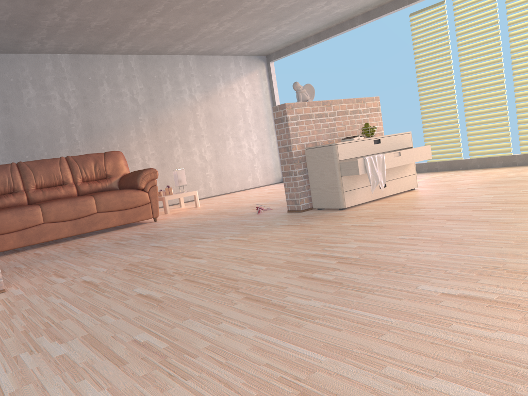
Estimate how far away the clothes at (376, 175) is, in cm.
410.9
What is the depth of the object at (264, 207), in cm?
503.1
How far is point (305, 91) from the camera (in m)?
4.53
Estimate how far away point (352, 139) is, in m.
4.46
